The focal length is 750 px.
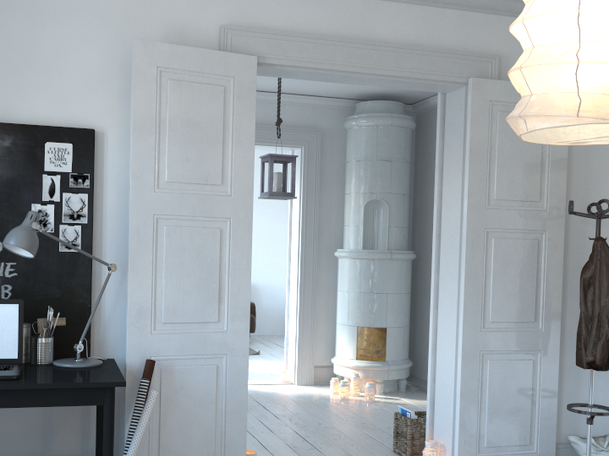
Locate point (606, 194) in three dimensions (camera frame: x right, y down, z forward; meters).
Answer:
(1.87, -0.20, 4.80)

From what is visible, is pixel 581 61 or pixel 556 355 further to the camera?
pixel 556 355

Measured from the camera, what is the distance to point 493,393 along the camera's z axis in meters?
4.43

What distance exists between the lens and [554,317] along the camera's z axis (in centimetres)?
457

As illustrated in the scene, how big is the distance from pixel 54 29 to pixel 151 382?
1838 mm

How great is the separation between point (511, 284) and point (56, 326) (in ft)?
8.50

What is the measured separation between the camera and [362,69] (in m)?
4.25

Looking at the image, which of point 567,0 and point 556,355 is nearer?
point 567,0

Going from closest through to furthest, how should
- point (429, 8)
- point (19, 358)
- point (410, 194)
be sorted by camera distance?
point (19, 358), point (429, 8), point (410, 194)

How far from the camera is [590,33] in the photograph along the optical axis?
1.51m

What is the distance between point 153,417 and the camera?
373 cm

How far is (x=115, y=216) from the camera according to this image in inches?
151

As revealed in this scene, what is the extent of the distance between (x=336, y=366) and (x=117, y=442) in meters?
3.57

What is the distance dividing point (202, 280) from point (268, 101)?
3.71m

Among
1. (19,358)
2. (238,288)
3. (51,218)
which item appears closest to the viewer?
(19,358)

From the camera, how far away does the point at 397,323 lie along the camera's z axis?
6.99 m

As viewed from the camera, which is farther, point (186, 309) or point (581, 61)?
point (186, 309)

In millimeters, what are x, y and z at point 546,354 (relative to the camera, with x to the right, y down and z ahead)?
(1452, 761, 4550)

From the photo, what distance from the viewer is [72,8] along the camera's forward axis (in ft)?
12.4

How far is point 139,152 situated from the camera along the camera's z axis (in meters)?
3.71

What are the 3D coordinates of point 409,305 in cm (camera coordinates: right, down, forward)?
(100, 74, 716)

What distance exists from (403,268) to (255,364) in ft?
7.80

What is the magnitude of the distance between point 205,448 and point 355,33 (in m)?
2.42
